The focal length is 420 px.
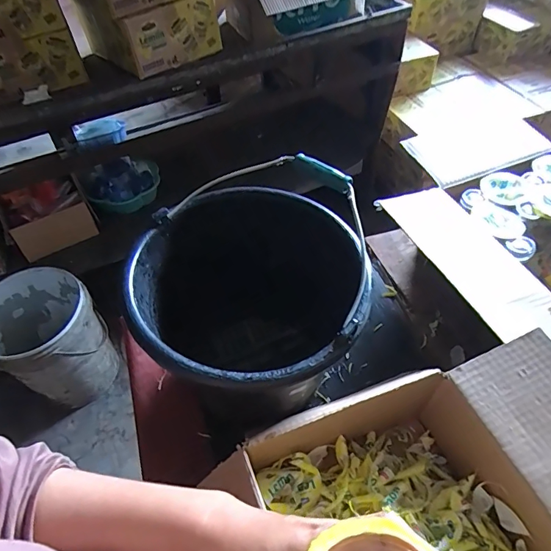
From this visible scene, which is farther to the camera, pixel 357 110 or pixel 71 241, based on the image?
pixel 357 110

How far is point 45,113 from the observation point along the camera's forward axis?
951 mm

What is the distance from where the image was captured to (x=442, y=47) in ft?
6.259

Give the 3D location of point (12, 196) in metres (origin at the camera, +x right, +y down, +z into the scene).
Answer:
(-0.812, -0.244, 1.258)

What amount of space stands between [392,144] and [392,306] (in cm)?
109.9

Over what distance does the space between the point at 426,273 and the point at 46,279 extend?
107.5 cm

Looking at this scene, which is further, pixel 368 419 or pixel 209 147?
pixel 209 147

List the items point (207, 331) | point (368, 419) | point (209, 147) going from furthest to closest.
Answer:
1. point (209, 147)
2. point (207, 331)
3. point (368, 419)

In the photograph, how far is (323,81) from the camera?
1313mm

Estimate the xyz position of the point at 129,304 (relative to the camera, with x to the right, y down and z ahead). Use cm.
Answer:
(-15.4, 3.0, 43.1)

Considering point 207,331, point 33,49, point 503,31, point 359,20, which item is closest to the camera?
point 207,331

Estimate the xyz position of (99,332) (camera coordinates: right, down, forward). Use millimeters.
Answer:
(-536, 175, 1242)

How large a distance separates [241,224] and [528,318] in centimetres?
39.5

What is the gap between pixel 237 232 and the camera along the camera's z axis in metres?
0.643

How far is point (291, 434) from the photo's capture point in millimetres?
450

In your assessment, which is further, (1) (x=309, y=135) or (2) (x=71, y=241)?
(1) (x=309, y=135)

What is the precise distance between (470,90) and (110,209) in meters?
1.454

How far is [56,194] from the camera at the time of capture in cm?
130.8

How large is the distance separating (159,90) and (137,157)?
395 mm

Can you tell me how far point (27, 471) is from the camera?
290mm

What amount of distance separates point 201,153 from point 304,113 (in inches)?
15.05

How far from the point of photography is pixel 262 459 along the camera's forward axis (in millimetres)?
473

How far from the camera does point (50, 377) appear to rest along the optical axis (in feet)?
3.698
